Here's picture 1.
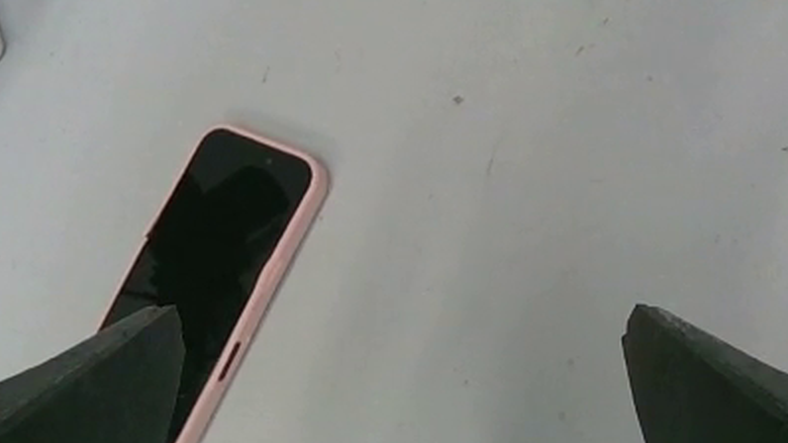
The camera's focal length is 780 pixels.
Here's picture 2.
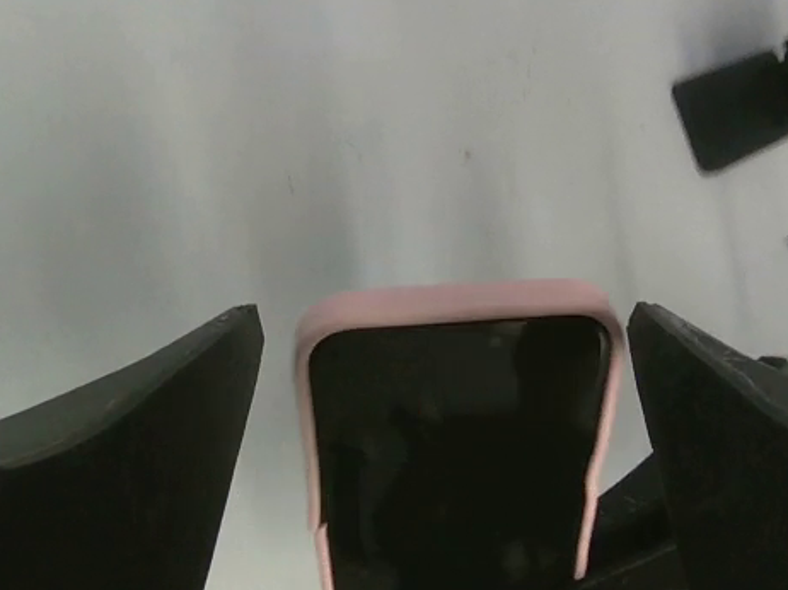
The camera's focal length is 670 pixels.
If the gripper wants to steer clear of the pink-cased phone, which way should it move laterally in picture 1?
right

